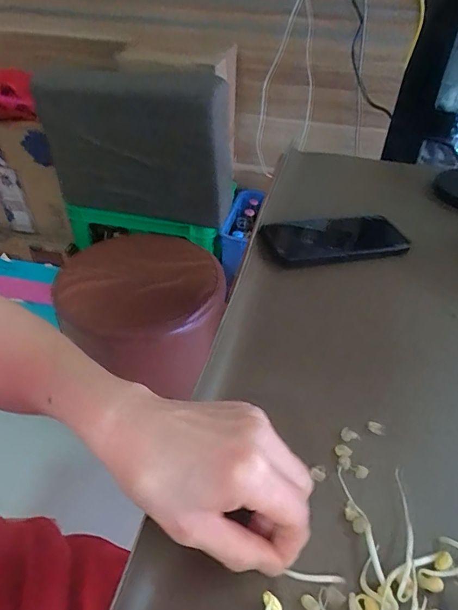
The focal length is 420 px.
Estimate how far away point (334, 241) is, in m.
0.490
